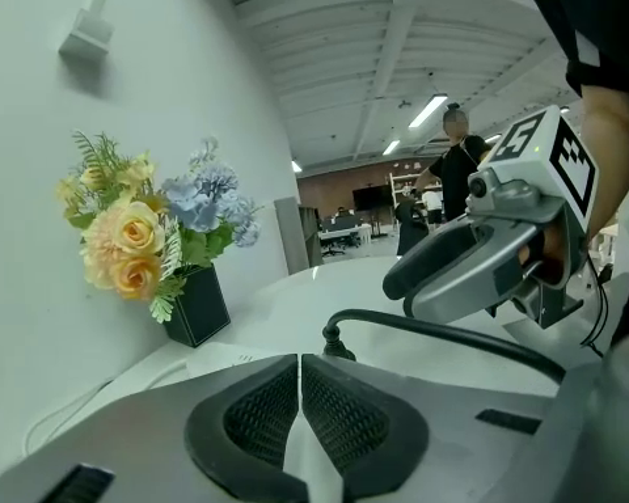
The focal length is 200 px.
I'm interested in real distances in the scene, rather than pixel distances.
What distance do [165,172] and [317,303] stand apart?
0.457m

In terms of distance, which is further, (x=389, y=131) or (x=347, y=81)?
(x=389, y=131)

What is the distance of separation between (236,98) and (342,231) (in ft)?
12.934

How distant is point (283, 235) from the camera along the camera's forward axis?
1.243 metres

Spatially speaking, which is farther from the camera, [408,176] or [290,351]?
[408,176]

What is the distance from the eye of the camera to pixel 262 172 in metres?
1.097

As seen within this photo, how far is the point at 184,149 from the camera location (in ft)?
1.442

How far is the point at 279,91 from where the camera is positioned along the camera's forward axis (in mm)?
2444

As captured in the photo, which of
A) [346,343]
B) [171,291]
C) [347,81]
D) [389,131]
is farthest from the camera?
[389,131]

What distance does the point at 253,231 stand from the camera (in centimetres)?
25.3

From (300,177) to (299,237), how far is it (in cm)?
374.3

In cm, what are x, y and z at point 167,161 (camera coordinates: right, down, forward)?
(-34.6, -21.9, 37.7)

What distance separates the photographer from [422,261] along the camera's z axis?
0.174m

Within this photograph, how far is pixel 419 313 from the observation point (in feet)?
0.388

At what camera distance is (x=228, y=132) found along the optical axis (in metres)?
0.710

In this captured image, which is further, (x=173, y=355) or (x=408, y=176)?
(x=408, y=176)

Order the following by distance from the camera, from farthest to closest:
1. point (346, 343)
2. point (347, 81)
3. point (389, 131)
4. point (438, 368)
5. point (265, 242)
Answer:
point (389, 131) > point (347, 81) > point (265, 242) > point (346, 343) > point (438, 368)

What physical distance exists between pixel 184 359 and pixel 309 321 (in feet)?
0.688

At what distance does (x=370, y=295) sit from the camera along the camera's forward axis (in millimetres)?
387

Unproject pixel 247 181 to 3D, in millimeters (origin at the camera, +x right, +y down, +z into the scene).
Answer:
(-305, -325, 849)

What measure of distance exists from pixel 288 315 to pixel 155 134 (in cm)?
50.6

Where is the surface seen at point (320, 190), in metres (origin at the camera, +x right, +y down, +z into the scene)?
(0.151, -1.465, 4.647)

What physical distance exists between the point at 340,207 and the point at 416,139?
2.626m
